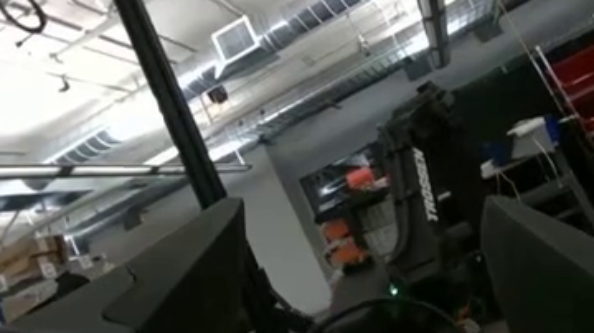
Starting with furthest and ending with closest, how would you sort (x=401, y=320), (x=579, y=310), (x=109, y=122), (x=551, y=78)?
(x=109, y=122)
(x=551, y=78)
(x=401, y=320)
(x=579, y=310)

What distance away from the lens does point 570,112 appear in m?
3.626

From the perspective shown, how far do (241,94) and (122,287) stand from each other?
15.741ft

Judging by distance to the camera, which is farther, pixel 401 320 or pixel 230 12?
pixel 230 12

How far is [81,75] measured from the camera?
3819 millimetres

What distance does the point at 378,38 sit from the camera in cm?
467.9

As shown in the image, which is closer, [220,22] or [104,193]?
[220,22]

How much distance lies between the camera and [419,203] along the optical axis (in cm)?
57.1

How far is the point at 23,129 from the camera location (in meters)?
4.101

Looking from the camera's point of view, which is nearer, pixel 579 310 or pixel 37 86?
pixel 579 310

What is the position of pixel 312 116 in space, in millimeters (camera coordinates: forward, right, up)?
(4824, 143, 461)

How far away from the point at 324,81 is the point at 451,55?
3.696ft

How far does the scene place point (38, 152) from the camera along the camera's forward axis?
4.485 meters

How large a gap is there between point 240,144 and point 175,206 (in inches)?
32.44

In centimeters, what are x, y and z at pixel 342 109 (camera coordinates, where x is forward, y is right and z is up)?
(477.9, 40.9, 51.6)

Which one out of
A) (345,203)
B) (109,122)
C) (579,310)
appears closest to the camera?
(579,310)

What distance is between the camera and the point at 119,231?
192.13 inches

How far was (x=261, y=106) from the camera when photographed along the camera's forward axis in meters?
4.781

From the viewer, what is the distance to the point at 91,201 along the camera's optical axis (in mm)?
4895

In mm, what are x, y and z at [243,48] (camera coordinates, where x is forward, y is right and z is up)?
(3955, -401, 886)

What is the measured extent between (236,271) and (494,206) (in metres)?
0.049

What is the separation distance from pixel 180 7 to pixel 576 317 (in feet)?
12.487

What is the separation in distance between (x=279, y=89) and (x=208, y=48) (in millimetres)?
890
